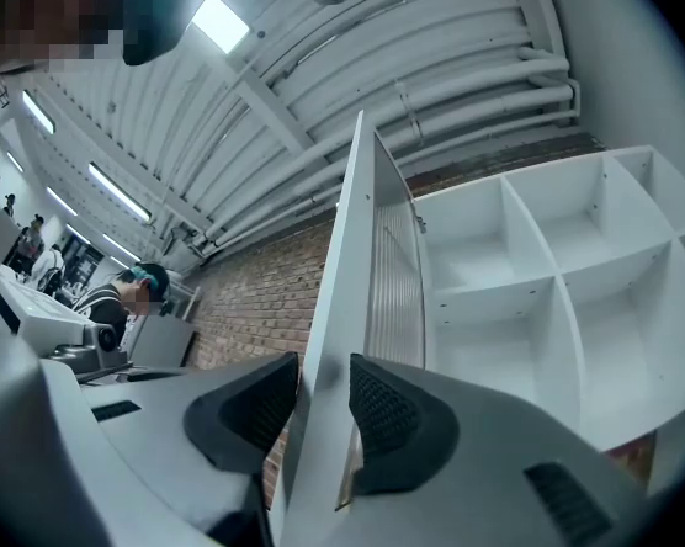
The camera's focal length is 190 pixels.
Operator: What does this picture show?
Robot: A gripper with black-padded jaws is at the edge of an open white cabinet door beside empty cubby shelves, in a room with a brick wall, a white ceiling and people working in the background.
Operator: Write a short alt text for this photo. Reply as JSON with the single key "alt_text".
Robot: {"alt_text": "Gripper jaws around the edge of an open cabinet door, with empty white shelves to the right"}
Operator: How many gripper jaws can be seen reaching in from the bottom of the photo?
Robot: Two jaws
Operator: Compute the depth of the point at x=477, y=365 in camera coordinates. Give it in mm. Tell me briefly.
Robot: Estimated at 436 mm.
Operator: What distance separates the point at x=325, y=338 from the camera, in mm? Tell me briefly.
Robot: I'd say 113 mm.
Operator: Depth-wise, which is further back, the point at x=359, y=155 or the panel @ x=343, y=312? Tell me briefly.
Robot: Probably the point at x=359, y=155.
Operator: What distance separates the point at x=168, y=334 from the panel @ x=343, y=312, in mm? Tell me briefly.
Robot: Approximately 2087 mm.
